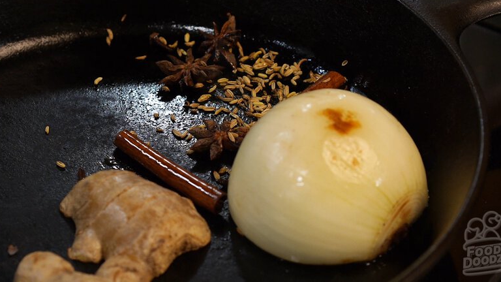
Camera-to-cinnamon stick at <171, 172> range?
A: 0.402 m
B: 0.136 m
C: 0.233 m
Answer: A: 0.402 m
Camera-to-pale yellow onion at <325, 179> range?
A: 0.734 m
B: 3.149 m
C: 1.521 m
D: 0.355 m
Answer: D: 0.355 m
Camera-to-star anise pod at <188, 70> range?
A: 0.680 m
B: 1.012 m
C: 0.457 m
Answer: C: 0.457 m
Would you mind estimating how wide the pale yellow onion at <325, 179> is?
A: 0.080 m
B: 0.048 m
Answer: A: 0.080 m
What is the maximum extent of the star anise pod at <188, 70>?
A: 0.016 m
B: 0.032 m
C: 0.004 m
D: 0.008 m
Answer: B: 0.032 m
